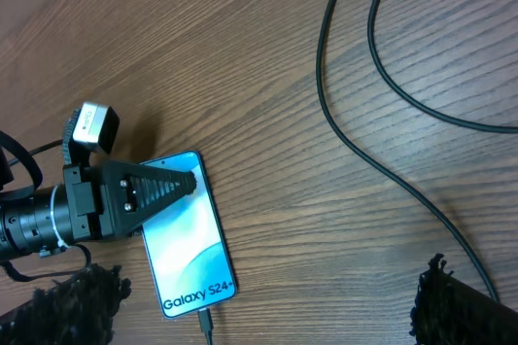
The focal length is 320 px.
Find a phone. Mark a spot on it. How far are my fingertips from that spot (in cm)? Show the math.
Where the fingertips would meet: at (269, 284), depth ~ 9.5 cm
Phone: at (183, 236), depth ~ 32.8 cm
Forward = object depth - fingertip depth = 32.8 - 9.5 = 23.3 cm
Right of the fingertips ~ -9.0 cm
Down from the fingertips ~ 3.6 cm
Total distance = sqrt(forward**2 + right**2 + down**2) = sqrt(23.3**2 + (-9.0)**2 + 3.6**2) = 25.2 cm
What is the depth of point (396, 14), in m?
0.256
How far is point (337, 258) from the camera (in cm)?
28.1
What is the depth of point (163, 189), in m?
0.301
